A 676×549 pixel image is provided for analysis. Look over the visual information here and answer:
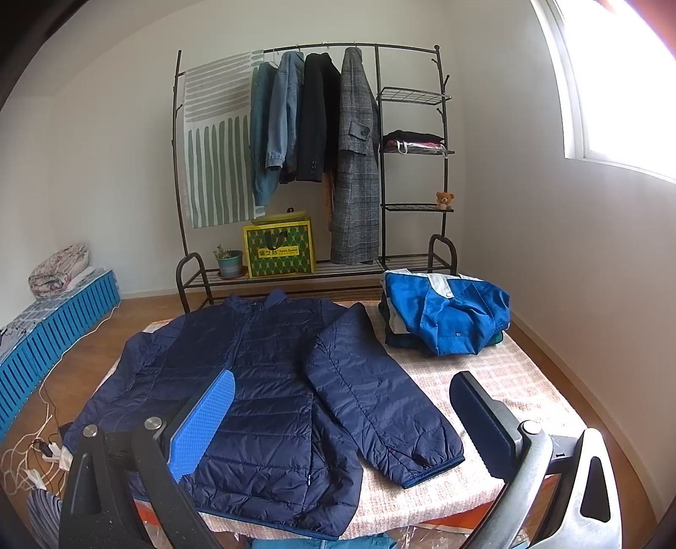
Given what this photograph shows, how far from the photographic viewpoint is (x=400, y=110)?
1.369 metres

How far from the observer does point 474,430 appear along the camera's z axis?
8.2 cm

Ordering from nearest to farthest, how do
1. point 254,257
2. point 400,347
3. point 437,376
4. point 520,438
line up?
point 520,438 → point 437,376 → point 400,347 → point 254,257

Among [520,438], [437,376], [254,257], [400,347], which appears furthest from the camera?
[254,257]

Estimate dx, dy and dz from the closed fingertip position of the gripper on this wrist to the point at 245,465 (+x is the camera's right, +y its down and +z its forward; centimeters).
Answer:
(-14.2, 22.3, 17.7)

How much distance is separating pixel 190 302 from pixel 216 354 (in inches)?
45.75

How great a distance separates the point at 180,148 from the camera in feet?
3.534

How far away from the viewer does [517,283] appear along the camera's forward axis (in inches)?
47.58

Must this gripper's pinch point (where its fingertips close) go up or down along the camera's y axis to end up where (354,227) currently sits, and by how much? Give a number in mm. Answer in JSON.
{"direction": "up", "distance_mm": 310}

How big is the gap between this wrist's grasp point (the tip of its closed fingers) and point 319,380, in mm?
388

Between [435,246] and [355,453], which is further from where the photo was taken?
[435,246]

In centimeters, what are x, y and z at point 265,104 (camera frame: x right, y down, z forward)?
(-30.5, -75.6, 83.2)

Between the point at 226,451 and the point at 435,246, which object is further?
the point at 435,246

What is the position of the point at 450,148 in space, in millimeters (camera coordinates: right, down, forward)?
(760, -983, 1503)

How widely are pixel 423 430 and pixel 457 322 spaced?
0.273 meters

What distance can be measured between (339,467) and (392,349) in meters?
0.352

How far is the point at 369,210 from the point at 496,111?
105.6 centimetres

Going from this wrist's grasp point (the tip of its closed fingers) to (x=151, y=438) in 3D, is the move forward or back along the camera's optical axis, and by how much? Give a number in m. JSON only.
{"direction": "back", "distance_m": 0.073}

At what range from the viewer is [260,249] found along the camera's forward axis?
1222mm

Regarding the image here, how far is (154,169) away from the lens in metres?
1.362

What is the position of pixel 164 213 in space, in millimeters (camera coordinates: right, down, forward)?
(-1263, -553, 1513)

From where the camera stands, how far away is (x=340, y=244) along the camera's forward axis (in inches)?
44.19

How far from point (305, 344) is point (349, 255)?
2.014 feet

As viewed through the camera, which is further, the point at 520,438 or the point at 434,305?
the point at 434,305

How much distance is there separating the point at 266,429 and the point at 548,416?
558 millimetres

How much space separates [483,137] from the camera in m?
1.262

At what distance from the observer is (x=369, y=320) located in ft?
2.221
